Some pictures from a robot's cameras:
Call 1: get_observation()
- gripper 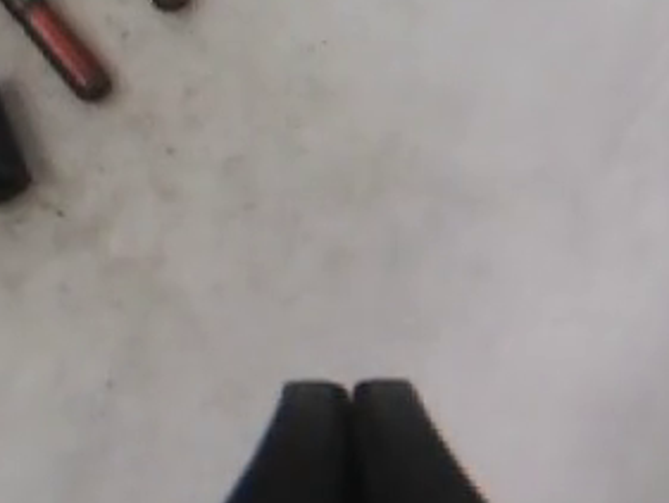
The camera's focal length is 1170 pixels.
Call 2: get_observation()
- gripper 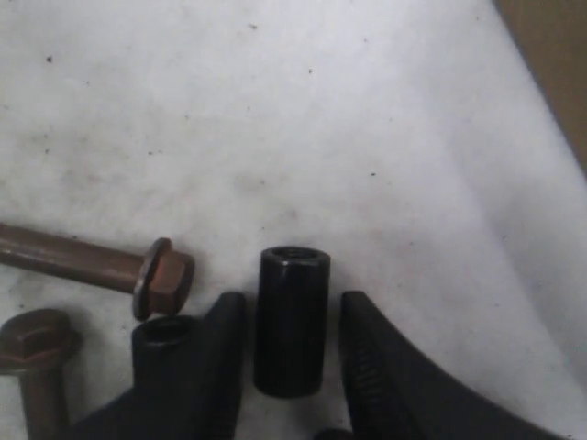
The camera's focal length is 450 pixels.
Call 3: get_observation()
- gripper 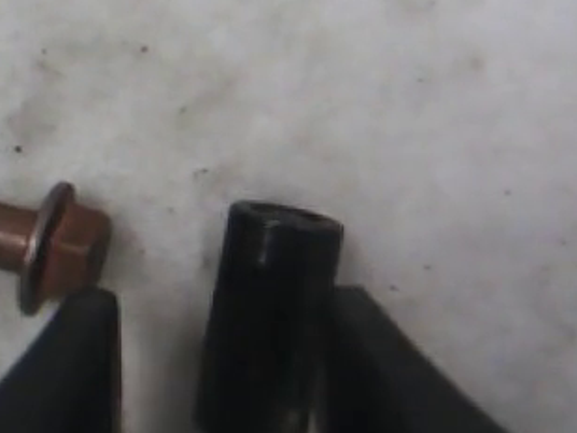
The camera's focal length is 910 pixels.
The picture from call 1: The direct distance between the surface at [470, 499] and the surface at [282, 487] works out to 1.5 centimetres.
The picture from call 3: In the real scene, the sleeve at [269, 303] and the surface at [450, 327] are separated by 3.4 centimetres, point to point.
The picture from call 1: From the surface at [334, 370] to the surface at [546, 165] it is 6.7 centimetres.
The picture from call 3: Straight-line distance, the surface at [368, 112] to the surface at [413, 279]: 2.8 centimetres.
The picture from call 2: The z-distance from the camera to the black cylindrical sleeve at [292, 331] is 10.3 centimetres.
